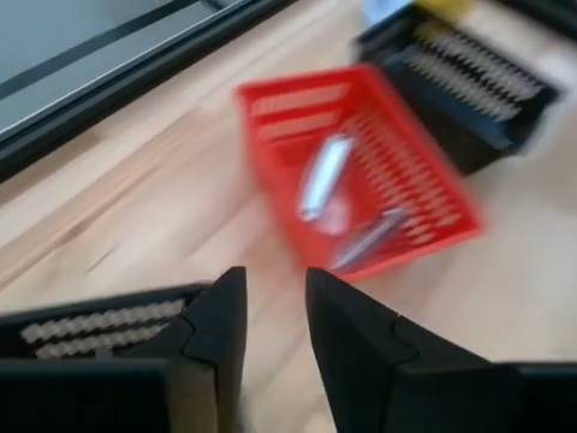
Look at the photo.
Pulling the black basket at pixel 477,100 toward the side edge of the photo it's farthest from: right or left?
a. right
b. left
b
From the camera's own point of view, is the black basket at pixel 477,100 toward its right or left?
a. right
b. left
a
